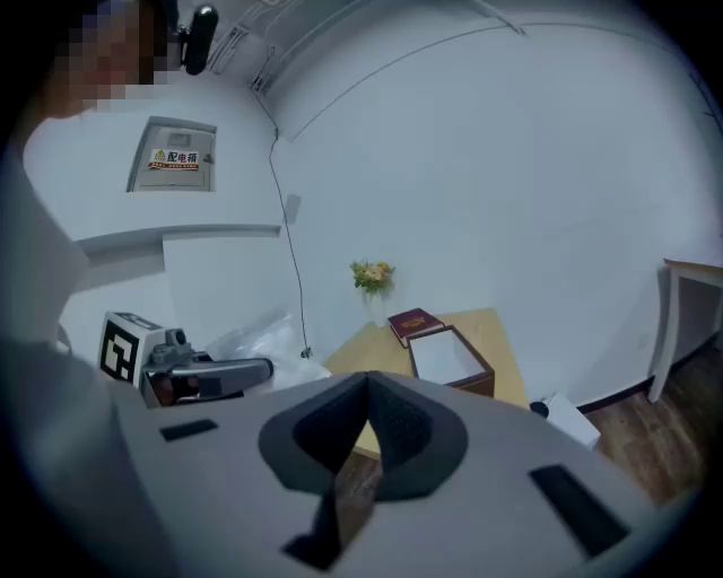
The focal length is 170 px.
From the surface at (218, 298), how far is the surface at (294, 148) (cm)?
~112.1 cm
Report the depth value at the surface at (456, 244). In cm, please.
~61.2 cm
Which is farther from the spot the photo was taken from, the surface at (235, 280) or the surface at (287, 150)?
The surface at (287, 150)
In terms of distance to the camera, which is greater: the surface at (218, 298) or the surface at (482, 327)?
The surface at (218, 298)
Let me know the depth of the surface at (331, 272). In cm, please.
~95.5 cm
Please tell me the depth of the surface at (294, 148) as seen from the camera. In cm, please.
~98.5 cm
